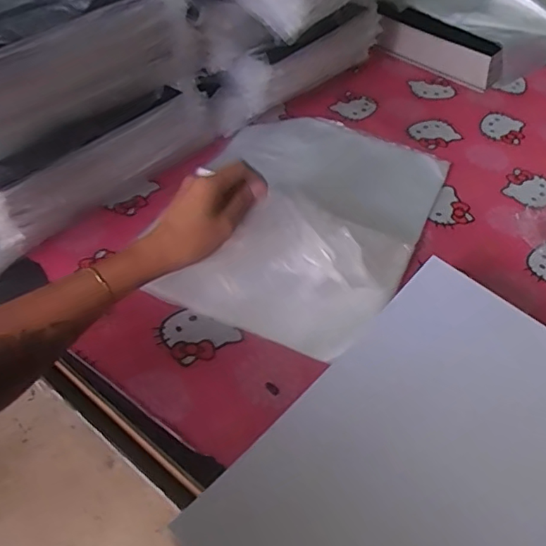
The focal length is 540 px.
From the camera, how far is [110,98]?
0.636 metres

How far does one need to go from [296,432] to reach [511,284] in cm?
37.0

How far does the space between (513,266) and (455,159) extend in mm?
224

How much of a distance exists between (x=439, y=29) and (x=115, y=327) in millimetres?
819

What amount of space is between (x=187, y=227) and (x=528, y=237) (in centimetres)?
47.2

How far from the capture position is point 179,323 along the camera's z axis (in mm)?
622

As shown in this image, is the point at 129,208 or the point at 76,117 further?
the point at 129,208

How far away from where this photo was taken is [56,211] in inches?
25.10

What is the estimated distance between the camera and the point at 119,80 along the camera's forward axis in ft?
1.977

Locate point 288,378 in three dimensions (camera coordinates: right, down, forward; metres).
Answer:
(0.017, 0.110, 0.570)

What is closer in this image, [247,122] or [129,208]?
[129,208]

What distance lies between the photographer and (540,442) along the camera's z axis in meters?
0.461

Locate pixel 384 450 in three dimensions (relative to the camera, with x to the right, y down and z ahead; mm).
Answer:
(96, 152, 465)

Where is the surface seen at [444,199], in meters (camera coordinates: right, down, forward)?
(0.248, -0.106, 0.766)

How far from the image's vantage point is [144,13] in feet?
1.928

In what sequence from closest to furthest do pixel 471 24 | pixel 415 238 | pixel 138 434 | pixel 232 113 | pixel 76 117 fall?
pixel 138 434 → pixel 76 117 → pixel 415 238 → pixel 232 113 → pixel 471 24

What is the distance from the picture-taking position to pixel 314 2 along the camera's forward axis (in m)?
0.719

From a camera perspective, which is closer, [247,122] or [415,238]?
[415,238]

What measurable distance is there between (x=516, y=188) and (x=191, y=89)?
0.493 m

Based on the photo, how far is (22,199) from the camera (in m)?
0.591

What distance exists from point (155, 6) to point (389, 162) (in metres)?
0.389

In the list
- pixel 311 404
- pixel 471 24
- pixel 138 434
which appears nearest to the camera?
pixel 311 404

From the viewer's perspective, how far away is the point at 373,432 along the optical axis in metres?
0.473
